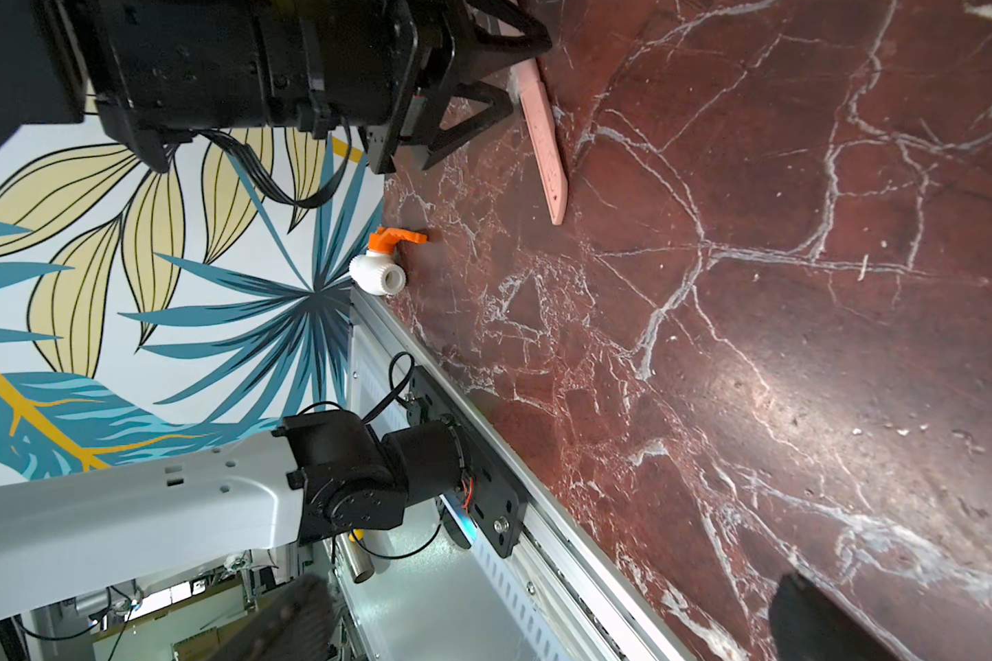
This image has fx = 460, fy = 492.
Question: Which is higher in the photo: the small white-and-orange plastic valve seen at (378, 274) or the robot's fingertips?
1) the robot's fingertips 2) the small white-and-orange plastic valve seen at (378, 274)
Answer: 2)

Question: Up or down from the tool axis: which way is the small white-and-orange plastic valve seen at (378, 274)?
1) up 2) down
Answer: 2)

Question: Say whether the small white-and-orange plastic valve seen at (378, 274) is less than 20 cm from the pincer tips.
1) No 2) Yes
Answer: 1)

